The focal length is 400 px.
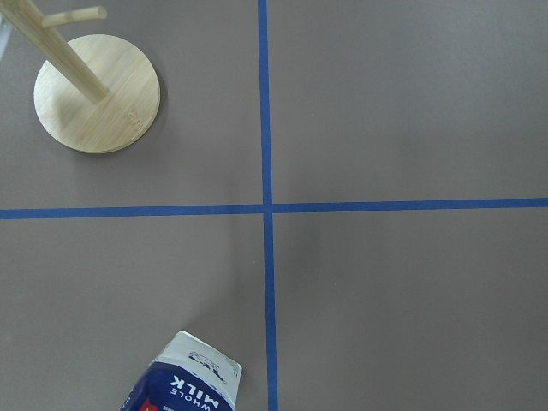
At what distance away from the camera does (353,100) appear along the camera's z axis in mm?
442

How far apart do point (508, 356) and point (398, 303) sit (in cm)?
13.1

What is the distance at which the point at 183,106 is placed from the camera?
0.428m

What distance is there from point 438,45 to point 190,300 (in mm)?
395

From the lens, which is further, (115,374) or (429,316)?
(429,316)

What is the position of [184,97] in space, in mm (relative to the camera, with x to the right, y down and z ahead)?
(-97, -119, 429)

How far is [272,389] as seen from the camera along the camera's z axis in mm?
404

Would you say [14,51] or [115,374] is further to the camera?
[14,51]

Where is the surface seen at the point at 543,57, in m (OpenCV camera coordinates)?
(0.314, -0.175, 0.462)

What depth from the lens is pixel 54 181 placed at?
411 millimetres

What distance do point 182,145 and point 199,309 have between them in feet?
0.567

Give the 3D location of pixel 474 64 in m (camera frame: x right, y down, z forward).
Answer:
(0.230, -0.164, 0.456)

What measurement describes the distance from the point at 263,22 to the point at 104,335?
0.372 meters

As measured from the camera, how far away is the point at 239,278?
0.413m

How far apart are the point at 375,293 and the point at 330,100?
0.214m

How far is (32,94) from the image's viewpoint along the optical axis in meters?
0.419

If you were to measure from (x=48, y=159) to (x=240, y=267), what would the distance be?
0.229 metres

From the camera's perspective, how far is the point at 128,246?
40.9 centimetres

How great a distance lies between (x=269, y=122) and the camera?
433 millimetres

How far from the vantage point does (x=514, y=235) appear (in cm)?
43.7
